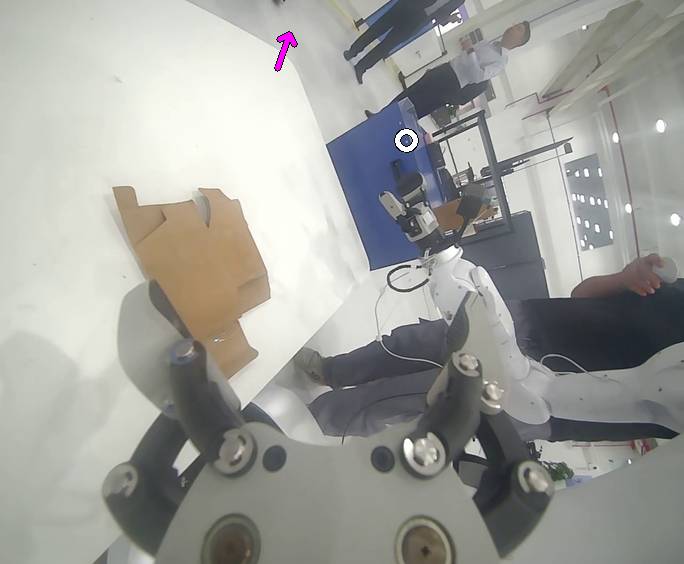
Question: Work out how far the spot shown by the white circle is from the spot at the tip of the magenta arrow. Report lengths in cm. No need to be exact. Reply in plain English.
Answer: The estimated distance from the spot at the tip of the magenta arrow to the spot shown by the white circle is 207 cm.

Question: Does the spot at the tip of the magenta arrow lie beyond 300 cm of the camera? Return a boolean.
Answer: False

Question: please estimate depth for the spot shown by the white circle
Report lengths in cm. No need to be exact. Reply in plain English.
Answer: Measured from the camera, the spot shown by the white circle is 65 cm away.

